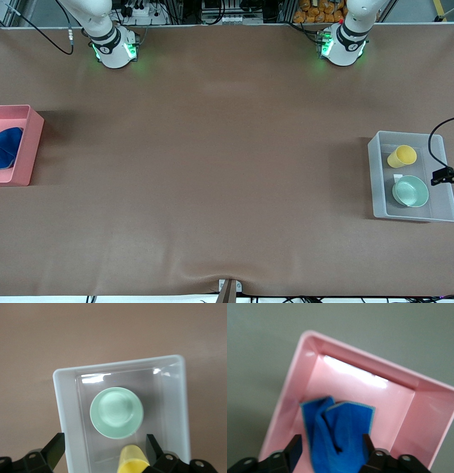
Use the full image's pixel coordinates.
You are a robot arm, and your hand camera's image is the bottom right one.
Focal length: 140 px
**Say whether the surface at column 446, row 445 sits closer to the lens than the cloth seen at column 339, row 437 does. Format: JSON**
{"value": false}

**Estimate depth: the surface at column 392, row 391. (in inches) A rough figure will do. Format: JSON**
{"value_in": 12}

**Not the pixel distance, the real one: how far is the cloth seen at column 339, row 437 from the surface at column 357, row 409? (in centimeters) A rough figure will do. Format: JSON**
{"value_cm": 6}

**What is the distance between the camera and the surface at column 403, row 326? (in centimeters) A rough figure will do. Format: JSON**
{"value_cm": 28}

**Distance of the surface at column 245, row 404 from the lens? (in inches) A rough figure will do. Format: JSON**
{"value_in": 11}

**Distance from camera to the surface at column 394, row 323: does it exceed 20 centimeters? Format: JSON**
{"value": true}

